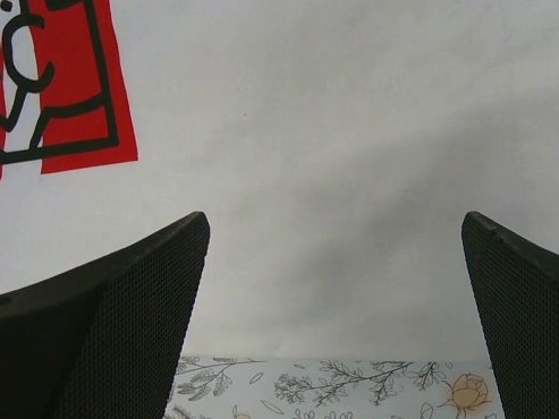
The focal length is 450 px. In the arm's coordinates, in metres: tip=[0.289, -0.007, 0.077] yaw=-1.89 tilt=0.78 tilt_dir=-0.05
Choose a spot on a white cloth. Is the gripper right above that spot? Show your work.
White cloth: pixel (354, 75)
Where the gripper would land: (372, 189)
Offset right in the picture ≈ -0.008 m
Offset up in the picture ≈ 0.054 m
Picture right, in the arm's axes = (cos(yaw), sin(yaw)) = (cos(-1.89), sin(-1.89)) = (-0.314, -0.949)
Picture up, in the arm's axes = (-sin(yaw), cos(yaw)) = (0.949, -0.314)
Move = offset right × picture right + offset up × picture up = -0.008 × (-0.314, -0.949) + 0.054 × (0.949, -0.314) = (0.054, -0.009) m
New position = tip + move = (0.289, -0.007) + (0.054, -0.009) = (0.343, -0.016) m
Distance to move = √(0.054² + (-0.009)²) = 0.055 m
Lined up (within 0.02 m)? 0.055 ≥ 0.02, so no
